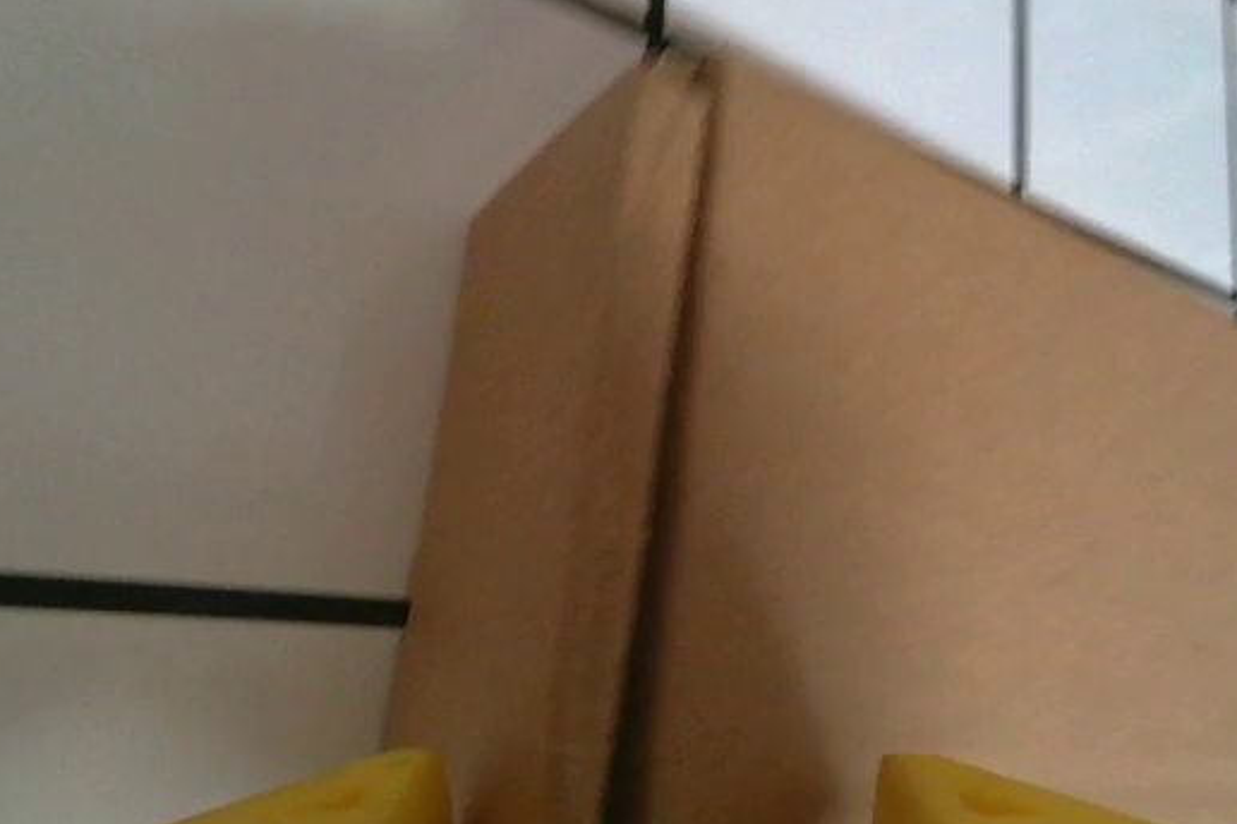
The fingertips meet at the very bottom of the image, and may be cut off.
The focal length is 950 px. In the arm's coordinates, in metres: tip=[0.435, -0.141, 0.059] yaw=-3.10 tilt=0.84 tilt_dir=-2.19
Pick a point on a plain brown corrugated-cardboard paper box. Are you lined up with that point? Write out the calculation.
Plain brown corrugated-cardboard paper box: pixel (984, 501)
Spot straight below the gripper: (661, 798)
Offset right in the picture ~ 0.041 m
Offset up in the picture ~ 0.031 m
Picture right, in the arm's axes = (cos(yaw), sin(yaw)) = (cos(-3.10), sin(-3.10)) = (-0.999, -0.042)
Picture up, in the arm's axes = (-sin(yaw), cos(yaw)) = (0.042, -0.999)
Move = offset right * picture right + offset up * picture up = 0.041 * (-0.999, -0.042) + 0.031 * (0.042, -0.999) = (-0.040, -0.033) m
Goal = tip + move = (0.435, -0.141) + (-0.040, -0.033) = (0.395, -0.174) m
Distance to move = sqrt((-0.040)**2 + (-0.033)**2) = 0.052 m
Lined up (within 0.02 m)? 0.052 >= 0.02, so no
